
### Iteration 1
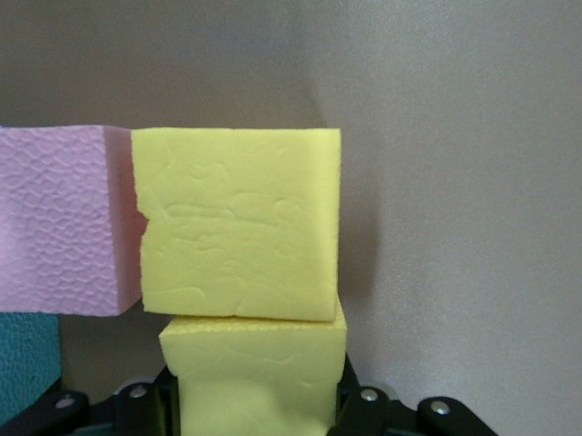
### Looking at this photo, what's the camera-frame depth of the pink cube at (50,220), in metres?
Close to 0.116 meters.

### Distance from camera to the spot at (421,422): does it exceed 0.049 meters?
yep

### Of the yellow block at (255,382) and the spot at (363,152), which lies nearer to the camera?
The yellow block at (255,382) is closer.

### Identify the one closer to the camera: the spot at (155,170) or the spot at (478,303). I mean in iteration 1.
The closer one is the spot at (155,170).


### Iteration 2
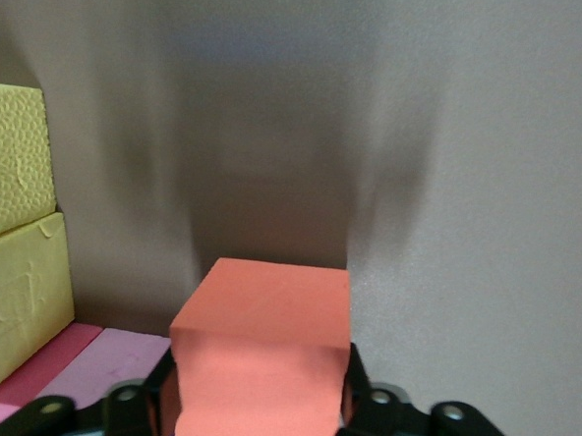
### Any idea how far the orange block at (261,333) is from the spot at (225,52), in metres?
About 0.113 meters apart.

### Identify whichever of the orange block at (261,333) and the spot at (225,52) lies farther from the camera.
That would be the spot at (225,52).

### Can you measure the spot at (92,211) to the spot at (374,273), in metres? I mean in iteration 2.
Looks like 0.143 meters.

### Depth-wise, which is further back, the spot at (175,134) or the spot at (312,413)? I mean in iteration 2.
the spot at (175,134)

